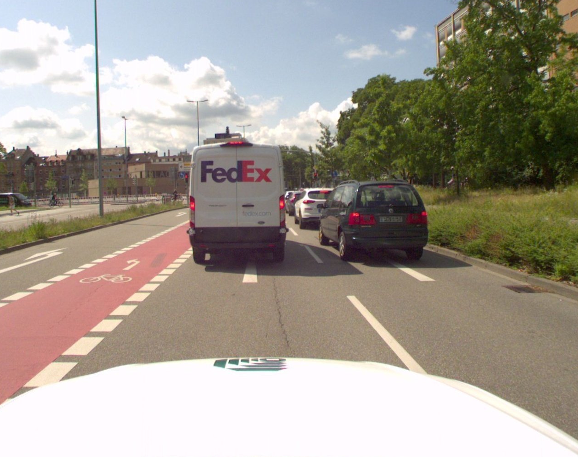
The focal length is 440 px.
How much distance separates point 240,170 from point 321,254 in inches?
130

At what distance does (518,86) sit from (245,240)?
1089 inches

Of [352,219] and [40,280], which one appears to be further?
[352,219]

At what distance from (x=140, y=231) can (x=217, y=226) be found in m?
9.95

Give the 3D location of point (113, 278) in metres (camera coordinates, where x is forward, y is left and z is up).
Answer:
(7.80, 3.20, -0.89)

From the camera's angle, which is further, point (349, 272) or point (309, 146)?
point (309, 146)

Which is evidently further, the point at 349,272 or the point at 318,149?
the point at 318,149

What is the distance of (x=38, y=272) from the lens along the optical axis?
325 inches

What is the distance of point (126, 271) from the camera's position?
8459 millimetres

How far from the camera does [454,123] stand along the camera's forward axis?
31.1m

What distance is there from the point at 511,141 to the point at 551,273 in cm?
2036

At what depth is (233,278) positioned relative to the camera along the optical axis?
312 inches

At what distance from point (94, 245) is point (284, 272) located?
23.2 feet

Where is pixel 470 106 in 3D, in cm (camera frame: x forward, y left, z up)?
(2612, -1021, 697)

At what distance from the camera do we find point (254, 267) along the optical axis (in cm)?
907

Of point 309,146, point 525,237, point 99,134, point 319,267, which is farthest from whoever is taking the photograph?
point 309,146

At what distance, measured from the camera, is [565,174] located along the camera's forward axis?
121ft

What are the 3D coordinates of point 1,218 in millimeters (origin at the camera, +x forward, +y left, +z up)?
(30993, 21566, 702)

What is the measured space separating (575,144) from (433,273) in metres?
21.1

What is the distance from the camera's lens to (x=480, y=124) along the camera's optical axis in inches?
1072

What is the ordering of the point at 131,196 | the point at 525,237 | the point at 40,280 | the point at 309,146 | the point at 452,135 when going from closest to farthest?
the point at 40,280 → the point at 525,237 → the point at 452,135 → the point at 309,146 → the point at 131,196

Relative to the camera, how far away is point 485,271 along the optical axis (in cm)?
866

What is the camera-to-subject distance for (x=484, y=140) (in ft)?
88.7
